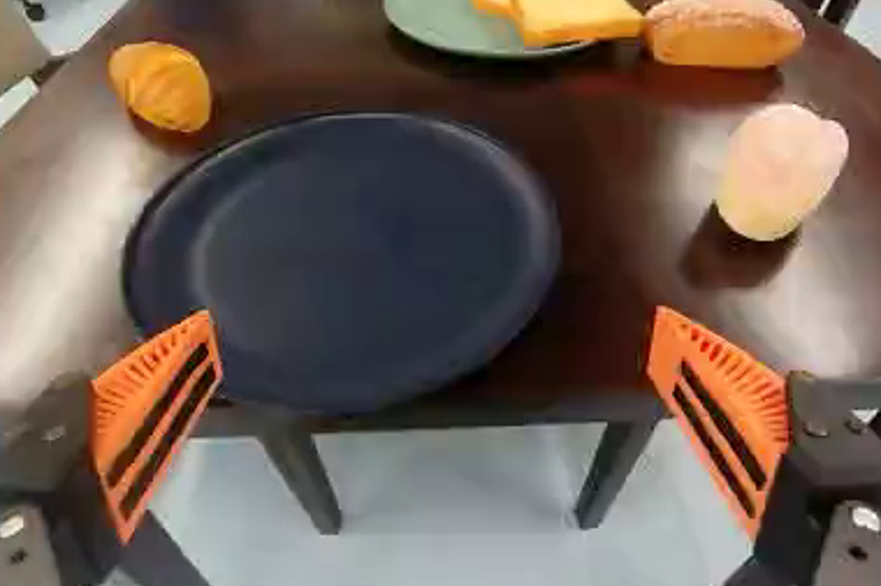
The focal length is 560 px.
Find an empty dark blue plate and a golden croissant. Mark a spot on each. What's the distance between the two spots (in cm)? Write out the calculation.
Empty dark blue plate: pixel (344, 260), depth ≈ 32.0 cm
Golden croissant: pixel (161, 86), depth ≈ 42.9 cm
Gap in the image plane ≈ 20.3 cm
Depth gap = 42.9 - 32.0 = 10.9 cm
Total distance = sqrt(gap in the image plane^2 + depth gap^2) = sqrt(20.3^2 + 10.9^2) = 23.0 cm
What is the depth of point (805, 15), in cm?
59.6
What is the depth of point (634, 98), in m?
0.477
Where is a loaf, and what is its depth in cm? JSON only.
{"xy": [722, 28], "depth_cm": 48.9}
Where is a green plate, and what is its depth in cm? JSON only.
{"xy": [437, 10], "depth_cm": 60.8}
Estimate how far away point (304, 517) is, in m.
0.886
